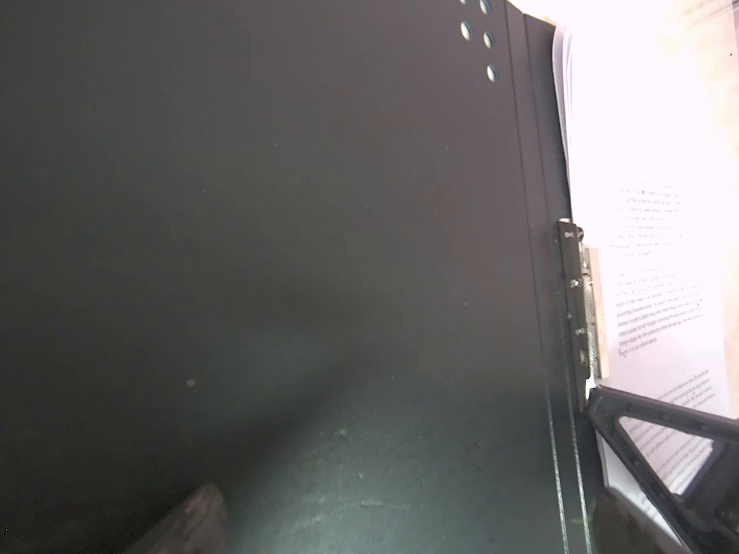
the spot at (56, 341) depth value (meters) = 0.09
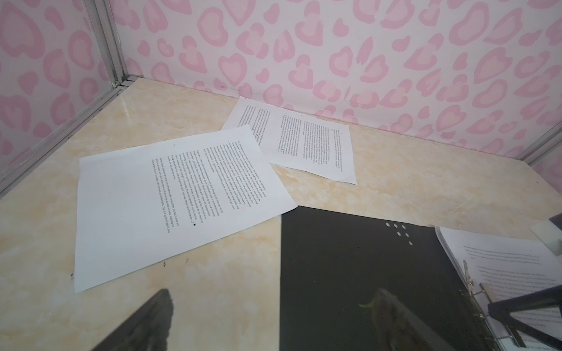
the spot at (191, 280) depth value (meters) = 0.25
